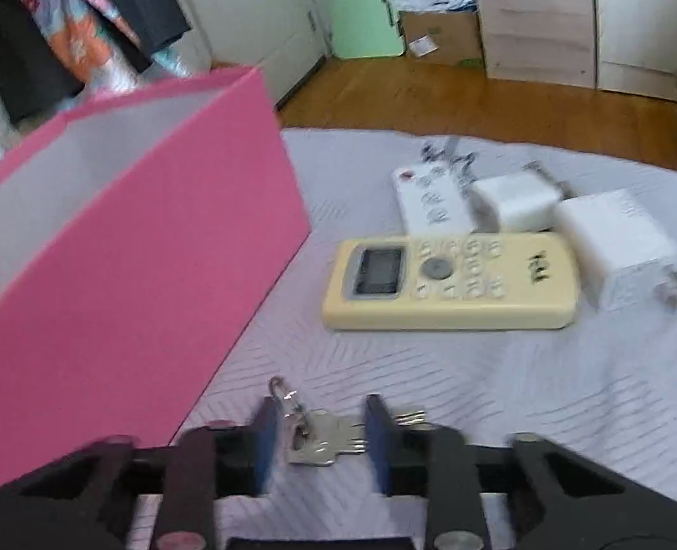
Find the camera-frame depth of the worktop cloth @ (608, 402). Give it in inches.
Roughly 6.5 inches from the viewpoint.

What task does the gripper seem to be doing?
It seems to be about to pick up the keys from the table.

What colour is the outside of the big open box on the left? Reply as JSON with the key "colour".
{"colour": "pink"}

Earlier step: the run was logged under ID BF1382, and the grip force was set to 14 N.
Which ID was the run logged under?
The run was logged under ID BF1382.

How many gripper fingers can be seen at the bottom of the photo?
Two

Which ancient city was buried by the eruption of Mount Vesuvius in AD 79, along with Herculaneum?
Pompeii

